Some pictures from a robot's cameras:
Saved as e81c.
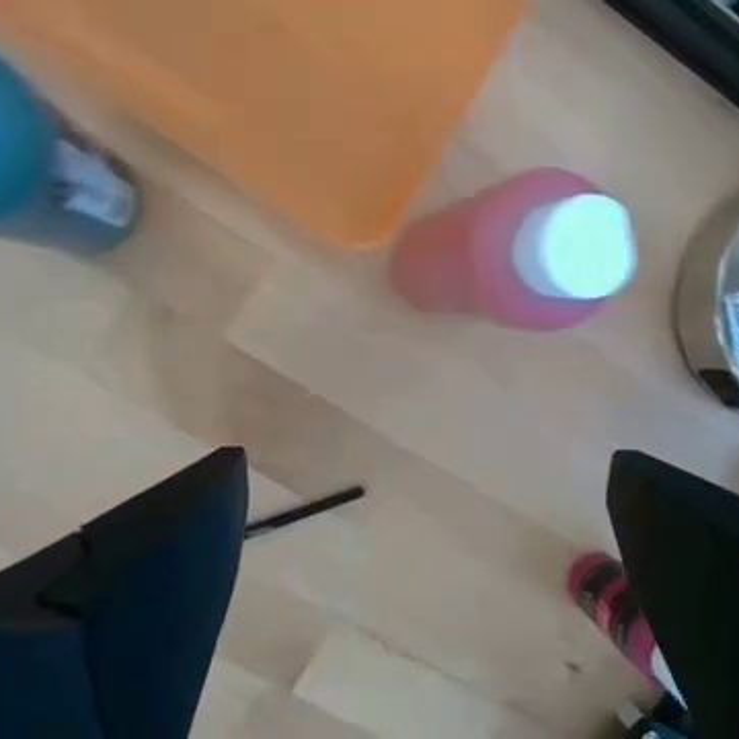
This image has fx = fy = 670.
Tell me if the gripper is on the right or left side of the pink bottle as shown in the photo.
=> Left.
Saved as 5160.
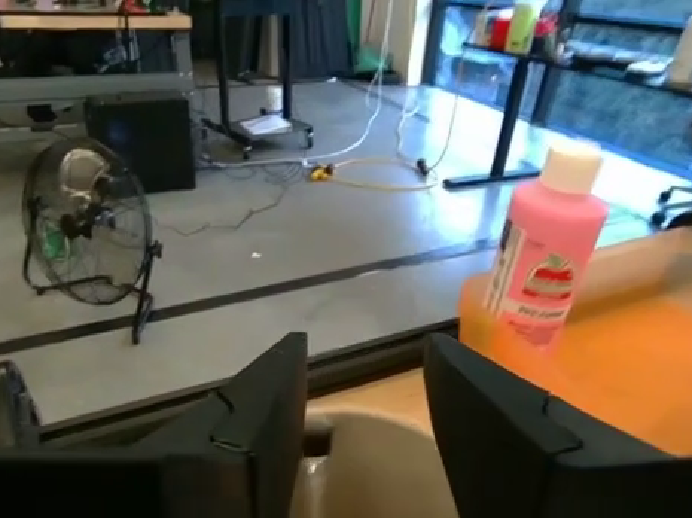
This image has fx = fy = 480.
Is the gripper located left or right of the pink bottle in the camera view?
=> Left.
